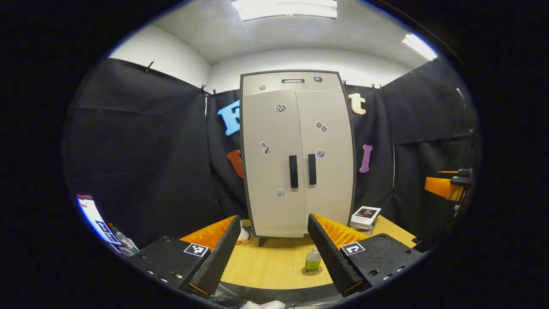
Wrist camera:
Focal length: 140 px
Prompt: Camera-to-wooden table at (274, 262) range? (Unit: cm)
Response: 46.6

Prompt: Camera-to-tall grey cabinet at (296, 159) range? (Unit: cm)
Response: 49.1

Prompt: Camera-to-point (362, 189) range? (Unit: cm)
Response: 100.8

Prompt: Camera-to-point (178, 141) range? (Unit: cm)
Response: 82.1

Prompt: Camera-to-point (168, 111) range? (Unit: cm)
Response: 69.6

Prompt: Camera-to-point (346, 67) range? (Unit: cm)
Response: 128.1

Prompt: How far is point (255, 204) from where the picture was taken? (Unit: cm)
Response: 55.4

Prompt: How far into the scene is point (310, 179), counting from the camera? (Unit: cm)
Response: 48.1

